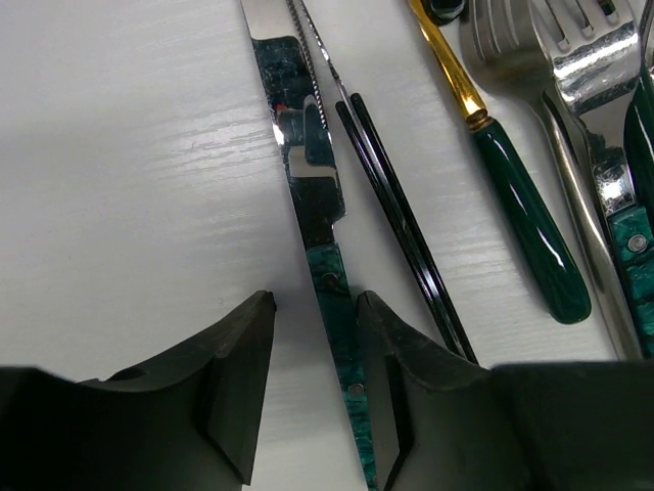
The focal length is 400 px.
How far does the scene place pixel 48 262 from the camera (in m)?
0.144

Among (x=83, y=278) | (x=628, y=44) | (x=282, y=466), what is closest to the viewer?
(x=628, y=44)

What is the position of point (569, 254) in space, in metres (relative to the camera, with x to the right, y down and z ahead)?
(0.083, 0.001, 0.137)

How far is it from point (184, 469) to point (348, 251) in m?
0.092

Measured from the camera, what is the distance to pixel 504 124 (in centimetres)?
13.1

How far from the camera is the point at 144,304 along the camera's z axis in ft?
0.490

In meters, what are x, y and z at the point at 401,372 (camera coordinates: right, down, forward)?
(0.013, 0.022, 0.072)

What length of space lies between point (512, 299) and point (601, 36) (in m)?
0.088

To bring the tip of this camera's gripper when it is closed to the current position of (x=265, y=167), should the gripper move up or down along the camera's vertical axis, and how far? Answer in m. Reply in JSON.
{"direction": "up", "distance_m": 0.044}

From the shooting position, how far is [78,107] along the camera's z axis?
12.9cm

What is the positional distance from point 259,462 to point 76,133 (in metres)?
0.146

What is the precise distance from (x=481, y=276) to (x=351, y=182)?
0.059m

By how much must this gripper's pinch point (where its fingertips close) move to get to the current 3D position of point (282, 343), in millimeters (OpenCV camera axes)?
(-12, 19, 5)

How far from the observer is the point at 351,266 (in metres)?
0.145

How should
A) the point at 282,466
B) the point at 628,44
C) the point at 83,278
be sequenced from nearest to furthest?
the point at 628,44, the point at 83,278, the point at 282,466

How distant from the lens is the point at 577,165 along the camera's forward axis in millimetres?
131

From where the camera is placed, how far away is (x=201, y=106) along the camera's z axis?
0.423 feet

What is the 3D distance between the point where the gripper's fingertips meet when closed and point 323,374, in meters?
0.034

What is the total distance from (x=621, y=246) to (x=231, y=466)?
5.49 inches

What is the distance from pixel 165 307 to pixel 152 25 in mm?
95

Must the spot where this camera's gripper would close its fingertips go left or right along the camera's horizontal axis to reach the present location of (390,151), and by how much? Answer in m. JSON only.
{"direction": "right", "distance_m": 0.026}

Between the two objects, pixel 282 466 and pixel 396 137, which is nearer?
pixel 396 137

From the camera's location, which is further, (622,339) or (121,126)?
(622,339)

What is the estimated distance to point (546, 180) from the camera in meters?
0.136

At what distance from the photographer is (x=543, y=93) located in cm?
12.2

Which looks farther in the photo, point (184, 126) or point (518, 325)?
point (518, 325)

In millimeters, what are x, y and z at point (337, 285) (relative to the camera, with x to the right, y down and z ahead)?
(3, 12, 141)
